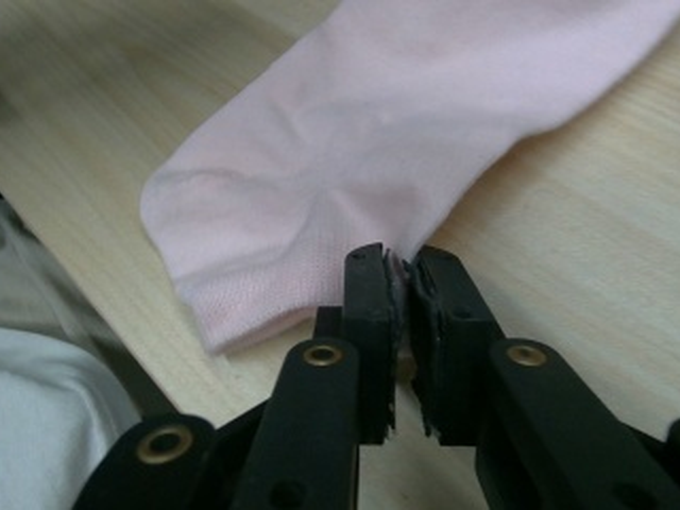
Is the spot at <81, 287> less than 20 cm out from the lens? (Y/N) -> Y
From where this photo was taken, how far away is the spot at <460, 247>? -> 11.4 cm or so.
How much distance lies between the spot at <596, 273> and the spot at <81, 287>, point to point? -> I'd say 14.2 cm.
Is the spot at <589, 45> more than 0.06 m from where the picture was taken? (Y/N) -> Y
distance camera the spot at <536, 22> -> Approximately 13.0 cm.
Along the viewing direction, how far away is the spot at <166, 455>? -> Maybe 5.6 cm.
